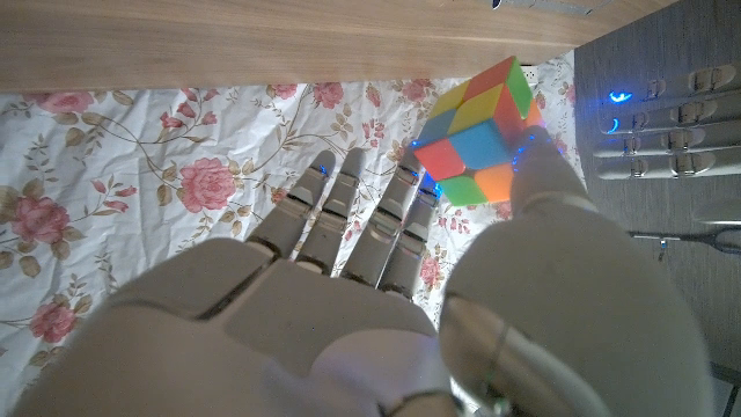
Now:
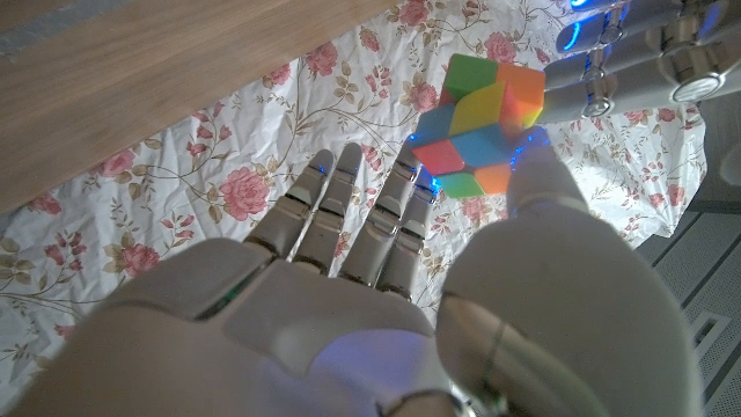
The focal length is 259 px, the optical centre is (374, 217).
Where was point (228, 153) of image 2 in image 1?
[205, 139]
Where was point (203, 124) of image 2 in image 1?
[189, 102]
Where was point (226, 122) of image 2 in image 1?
[215, 109]
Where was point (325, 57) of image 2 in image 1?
[332, 93]
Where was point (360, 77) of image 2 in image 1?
[358, 121]
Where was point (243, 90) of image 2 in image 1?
[244, 89]
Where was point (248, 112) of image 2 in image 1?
[241, 110]
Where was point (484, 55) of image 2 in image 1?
hidden
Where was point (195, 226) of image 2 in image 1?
[133, 200]
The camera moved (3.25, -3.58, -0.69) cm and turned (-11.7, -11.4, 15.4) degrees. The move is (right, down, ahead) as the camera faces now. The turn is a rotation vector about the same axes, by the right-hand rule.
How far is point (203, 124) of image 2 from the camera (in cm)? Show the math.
In image 1: (189, 102)
Lens distortion: small, but non-square pixels can throw off triangulation
Estimated depth ≈ 43.8 cm
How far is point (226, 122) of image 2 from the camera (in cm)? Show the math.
In image 1: (215, 109)
Lens distortion: small, but non-square pixels can throw off triangulation
Estimated depth ≈ 44.7 cm
